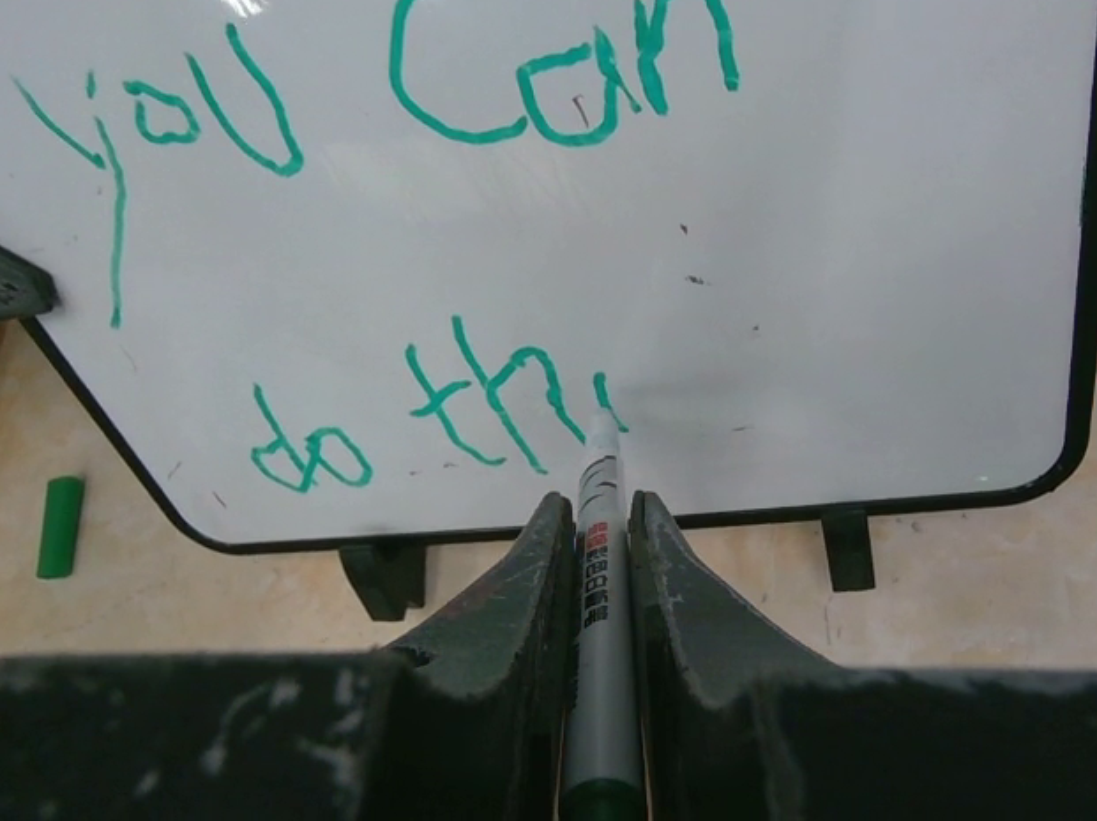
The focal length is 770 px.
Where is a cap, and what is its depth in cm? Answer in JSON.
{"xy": [57, 523], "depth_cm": 32.1}
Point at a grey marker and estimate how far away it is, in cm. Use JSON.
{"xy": [594, 557], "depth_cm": 11.1}
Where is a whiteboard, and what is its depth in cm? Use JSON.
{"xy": [870, 274], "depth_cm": 18.2}
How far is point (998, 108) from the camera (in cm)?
15.7
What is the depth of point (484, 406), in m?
0.223
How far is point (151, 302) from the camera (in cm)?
22.0
